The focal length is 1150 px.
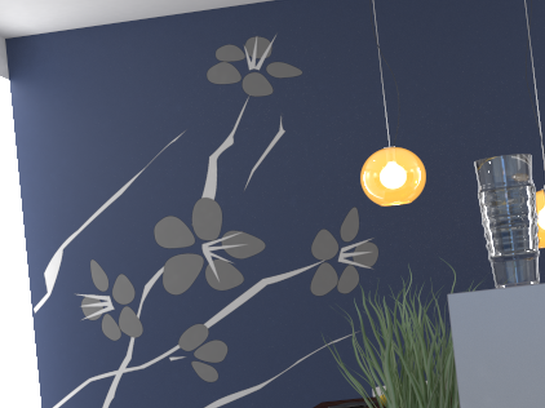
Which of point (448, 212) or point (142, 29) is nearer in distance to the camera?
point (448, 212)

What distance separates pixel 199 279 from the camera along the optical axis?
7.96 metres

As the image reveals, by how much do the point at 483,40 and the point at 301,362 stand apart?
2.51 metres

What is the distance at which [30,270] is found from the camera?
820 centimetres

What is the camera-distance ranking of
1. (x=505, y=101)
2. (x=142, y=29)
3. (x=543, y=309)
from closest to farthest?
(x=543, y=309) → (x=505, y=101) → (x=142, y=29)

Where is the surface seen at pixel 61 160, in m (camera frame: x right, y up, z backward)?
(-1.48, 0.30, -8.22)

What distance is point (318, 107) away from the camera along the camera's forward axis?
790 cm

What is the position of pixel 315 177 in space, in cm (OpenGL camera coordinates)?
(30, 18, -787)

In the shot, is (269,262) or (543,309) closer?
(543,309)

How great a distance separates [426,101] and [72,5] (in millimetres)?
2430

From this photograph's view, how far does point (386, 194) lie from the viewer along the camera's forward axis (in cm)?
611

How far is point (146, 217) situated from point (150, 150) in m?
0.47

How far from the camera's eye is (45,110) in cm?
827

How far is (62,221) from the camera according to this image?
8.18 meters

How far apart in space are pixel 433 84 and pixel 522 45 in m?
0.65

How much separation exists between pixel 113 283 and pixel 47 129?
1190 millimetres

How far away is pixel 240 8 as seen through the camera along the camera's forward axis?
8.06m

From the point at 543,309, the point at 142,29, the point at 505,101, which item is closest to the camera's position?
the point at 543,309

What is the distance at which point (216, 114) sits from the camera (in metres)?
8.04

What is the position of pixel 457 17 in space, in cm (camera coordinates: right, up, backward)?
(126, 127, -777)

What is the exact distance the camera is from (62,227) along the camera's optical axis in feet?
26.8

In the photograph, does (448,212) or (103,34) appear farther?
(103,34)

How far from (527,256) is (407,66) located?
21.5ft
